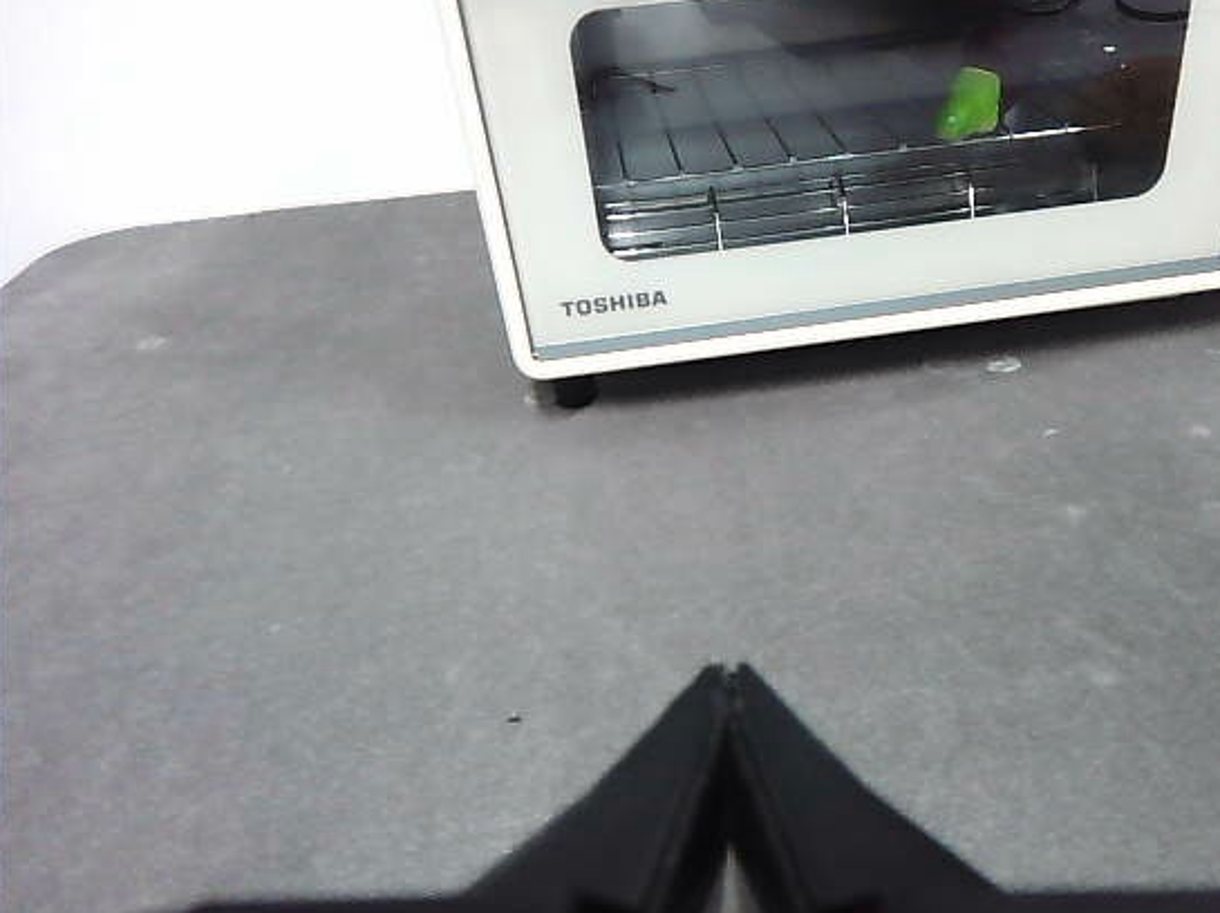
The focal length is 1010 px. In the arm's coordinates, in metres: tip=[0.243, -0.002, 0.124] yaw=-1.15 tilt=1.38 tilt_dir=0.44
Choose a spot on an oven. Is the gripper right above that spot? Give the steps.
Oven: at (892, 159)
Going straight down, the gripper lands: below the image
Offset right in the image ~ 0.061 m
Offset up in the image ~ 0.307 m
Image right, in the arm's axes = (cos(yaw), sin(yaw)) = (cos(-1.15), sin(-1.15)) = (0.408, -0.913)
Image up, in the arm's axes = (-sin(yaw), cos(yaw)) = (0.913, 0.408)
Move = offset right * image right + offset up * image up = 0.061 * (0.408, -0.913) + 0.307 * (0.913, 0.408) = (0.305, 0.070) m
Target = tip + move = (0.243, -0.002) + (0.305, 0.070) = (0.548, 0.068) m
Length of the move = sqrt(0.305**2 + 0.070**2) = 0.313 m
Lined up (within 0.02 m)? 0.313 >= 0.02, so no
